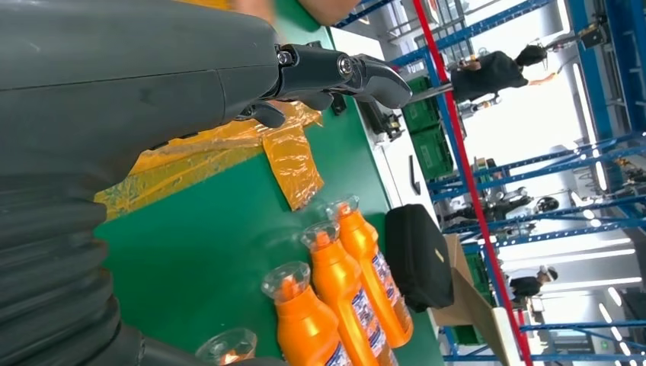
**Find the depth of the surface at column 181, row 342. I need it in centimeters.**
27.3 centimetres

